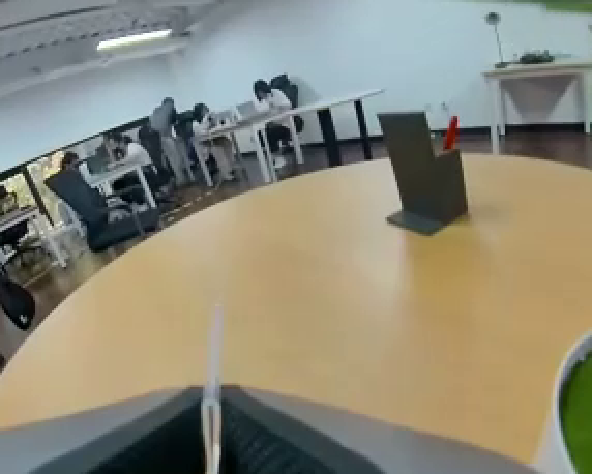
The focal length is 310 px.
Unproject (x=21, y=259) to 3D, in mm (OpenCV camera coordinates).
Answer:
(-4238, 398, 3660)

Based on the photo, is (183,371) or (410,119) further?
(410,119)

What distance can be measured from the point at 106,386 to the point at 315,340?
230 millimetres

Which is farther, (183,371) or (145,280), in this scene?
(145,280)

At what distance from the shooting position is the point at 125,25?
13.935 ft

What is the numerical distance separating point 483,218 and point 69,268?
3.743 metres

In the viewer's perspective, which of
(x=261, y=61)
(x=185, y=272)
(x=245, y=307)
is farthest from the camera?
(x=261, y=61)

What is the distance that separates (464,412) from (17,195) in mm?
5937

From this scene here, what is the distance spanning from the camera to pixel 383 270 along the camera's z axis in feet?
1.251

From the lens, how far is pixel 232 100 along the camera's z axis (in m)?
5.156

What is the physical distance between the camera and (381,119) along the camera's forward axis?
42.3 cm

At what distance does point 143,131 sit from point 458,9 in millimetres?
4029

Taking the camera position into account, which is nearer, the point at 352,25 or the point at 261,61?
the point at 352,25

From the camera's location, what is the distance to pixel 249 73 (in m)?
4.671

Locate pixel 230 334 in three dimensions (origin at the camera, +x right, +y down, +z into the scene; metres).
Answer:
(-0.069, 0.109, 0.332)

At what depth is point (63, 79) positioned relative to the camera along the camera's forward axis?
3.872 m

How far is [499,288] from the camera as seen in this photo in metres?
0.304

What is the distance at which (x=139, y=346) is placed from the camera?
33.3cm

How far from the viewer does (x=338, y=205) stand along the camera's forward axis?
596mm

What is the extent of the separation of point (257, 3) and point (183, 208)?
3205mm

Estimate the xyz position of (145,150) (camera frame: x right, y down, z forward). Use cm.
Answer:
(-192.5, -116.1, 365.4)

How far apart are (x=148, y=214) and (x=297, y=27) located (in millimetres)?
3450

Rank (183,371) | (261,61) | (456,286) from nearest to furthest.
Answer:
(183,371) < (456,286) < (261,61)
